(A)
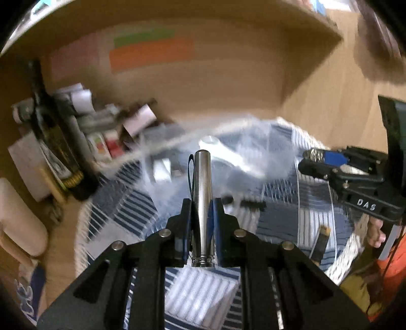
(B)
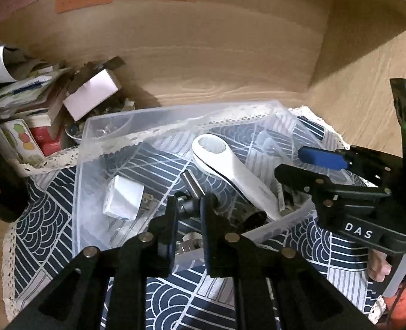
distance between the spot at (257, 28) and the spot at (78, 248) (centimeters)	36.8
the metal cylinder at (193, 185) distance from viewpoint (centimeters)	19.2
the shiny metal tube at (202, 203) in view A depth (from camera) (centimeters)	11.3
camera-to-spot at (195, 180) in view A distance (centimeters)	12.9
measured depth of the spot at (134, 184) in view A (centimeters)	26.5
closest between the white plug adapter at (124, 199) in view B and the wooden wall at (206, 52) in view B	white plug adapter
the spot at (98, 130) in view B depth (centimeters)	17.5
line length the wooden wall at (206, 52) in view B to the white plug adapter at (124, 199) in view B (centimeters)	25.1
